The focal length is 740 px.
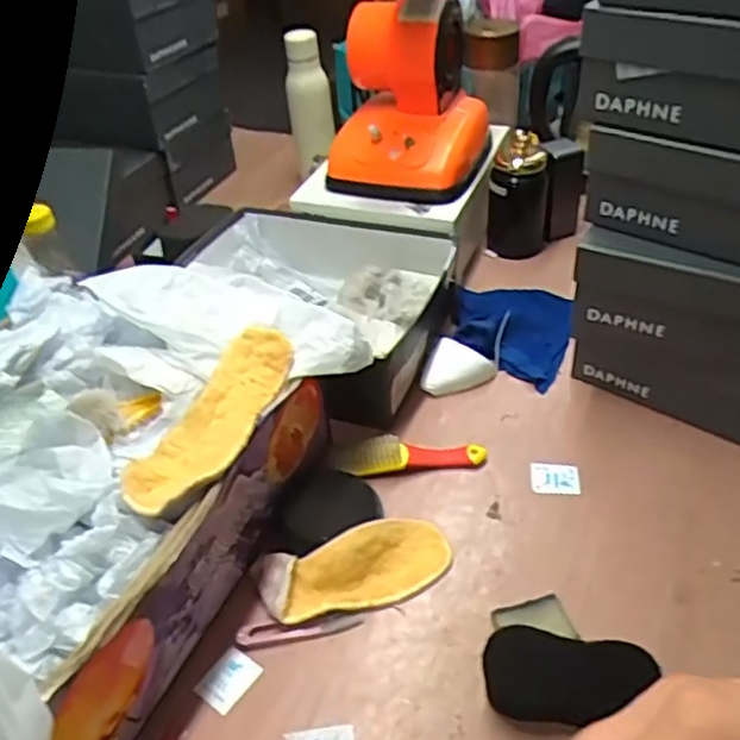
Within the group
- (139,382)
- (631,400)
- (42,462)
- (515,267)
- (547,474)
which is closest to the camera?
(42,462)

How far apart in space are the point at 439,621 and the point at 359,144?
22.34 inches

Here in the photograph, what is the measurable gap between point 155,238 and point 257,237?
12.9 centimetres

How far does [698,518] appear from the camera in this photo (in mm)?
673

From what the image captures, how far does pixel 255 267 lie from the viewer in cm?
93.7

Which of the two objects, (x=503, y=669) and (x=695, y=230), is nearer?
(x=503, y=669)

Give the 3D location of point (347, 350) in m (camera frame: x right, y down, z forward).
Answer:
(-0.019, -0.017, 0.652)

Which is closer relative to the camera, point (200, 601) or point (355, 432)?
point (200, 601)

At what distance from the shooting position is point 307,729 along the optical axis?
21.86 inches

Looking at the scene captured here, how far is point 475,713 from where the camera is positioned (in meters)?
0.56

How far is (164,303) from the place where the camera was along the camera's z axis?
65.6 centimetres

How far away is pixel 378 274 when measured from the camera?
884 mm

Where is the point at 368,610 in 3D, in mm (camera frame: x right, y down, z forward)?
(-1, 202, 622)

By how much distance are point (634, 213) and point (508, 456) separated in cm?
25.7

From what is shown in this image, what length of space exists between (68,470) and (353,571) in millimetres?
244

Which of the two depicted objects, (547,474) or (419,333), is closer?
(547,474)

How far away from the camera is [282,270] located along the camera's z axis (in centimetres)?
97.4

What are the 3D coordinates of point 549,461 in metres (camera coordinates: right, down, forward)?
(0.176, 0.089, 0.730)

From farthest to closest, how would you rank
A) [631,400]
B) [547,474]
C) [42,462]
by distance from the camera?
1. [631,400]
2. [547,474]
3. [42,462]

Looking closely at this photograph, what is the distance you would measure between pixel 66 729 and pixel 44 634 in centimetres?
6.3

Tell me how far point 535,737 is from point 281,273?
2.064 feet

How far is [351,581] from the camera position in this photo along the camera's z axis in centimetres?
62.7

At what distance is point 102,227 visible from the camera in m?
0.98
